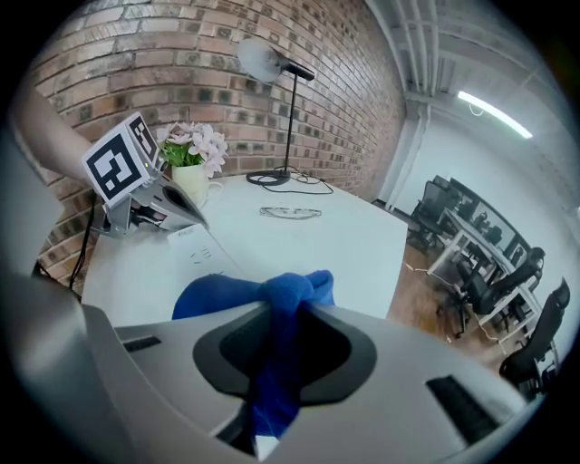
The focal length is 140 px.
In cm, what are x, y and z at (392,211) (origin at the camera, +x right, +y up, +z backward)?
(248.7, 46.0, -277.7)

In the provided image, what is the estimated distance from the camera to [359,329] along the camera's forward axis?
0.189 ft

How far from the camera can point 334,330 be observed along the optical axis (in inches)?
2.46

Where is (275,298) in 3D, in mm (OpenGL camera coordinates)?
(-10, -49, -93)

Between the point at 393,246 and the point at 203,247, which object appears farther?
the point at 393,246

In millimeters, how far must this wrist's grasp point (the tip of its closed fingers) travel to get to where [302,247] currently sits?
132

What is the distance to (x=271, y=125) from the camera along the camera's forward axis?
1.612 feet

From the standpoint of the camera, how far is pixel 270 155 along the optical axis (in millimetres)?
576

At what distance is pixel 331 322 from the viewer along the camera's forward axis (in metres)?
0.068

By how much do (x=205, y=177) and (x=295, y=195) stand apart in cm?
27.5

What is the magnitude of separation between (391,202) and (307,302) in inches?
145.91

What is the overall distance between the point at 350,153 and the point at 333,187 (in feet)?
2.474

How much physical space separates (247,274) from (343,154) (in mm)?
1173

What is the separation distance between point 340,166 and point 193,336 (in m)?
1.264

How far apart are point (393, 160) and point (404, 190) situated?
28.98 inches

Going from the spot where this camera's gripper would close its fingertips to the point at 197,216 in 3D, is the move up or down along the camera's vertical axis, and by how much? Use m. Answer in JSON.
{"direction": "up", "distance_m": 0.078}

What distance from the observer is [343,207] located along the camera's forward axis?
413 millimetres

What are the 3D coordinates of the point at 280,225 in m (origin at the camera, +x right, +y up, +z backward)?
(-0.017, 0.012, -0.277)

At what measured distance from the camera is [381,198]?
3.026 meters

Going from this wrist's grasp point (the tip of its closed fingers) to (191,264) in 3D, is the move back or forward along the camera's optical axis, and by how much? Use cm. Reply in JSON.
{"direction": "forward", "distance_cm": 4.3}

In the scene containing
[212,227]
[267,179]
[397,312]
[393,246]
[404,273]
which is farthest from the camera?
[404,273]

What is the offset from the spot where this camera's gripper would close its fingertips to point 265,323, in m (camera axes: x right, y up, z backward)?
(-0.009, -0.011, 0.023)

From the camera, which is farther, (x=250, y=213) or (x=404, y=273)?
(x=404, y=273)

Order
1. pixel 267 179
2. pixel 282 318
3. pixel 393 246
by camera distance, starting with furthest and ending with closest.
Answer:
pixel 267 179
pixel 393 246
pixel 282 318

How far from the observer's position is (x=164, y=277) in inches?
5.40

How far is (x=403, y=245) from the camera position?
0.981 feet

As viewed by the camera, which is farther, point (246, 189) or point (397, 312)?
point (397, 312)
